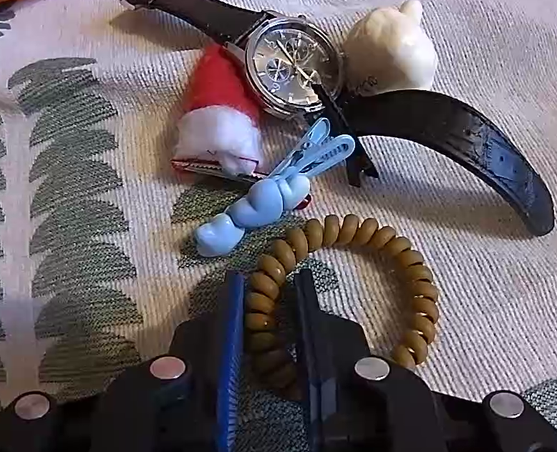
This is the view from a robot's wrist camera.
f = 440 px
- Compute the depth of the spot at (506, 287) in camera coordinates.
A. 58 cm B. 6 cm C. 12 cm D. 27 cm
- C
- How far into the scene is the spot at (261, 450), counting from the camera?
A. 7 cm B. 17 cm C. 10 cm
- C
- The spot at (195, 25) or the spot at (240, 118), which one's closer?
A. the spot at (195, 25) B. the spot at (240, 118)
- B
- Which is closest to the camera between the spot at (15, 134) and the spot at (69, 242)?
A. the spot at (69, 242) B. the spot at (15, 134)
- A
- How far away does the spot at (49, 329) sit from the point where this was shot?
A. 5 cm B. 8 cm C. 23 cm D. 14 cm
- D
